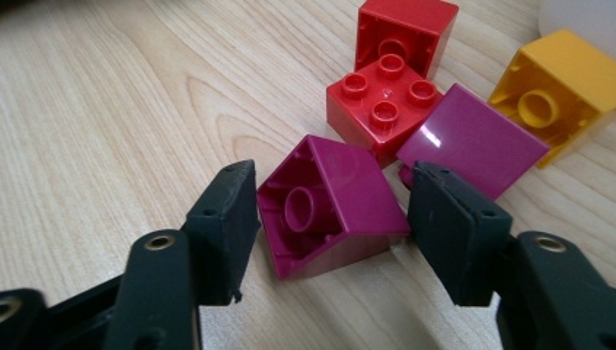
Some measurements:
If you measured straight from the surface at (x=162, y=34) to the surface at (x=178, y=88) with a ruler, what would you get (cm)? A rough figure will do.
4 centimetres.

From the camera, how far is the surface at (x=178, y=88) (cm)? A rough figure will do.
15 centimetres.

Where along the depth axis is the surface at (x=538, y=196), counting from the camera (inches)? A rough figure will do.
4 inches.

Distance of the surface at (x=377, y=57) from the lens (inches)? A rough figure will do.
5 inches.

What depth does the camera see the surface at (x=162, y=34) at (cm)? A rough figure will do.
17 centimetres.

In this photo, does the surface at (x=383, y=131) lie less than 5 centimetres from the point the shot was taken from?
No.

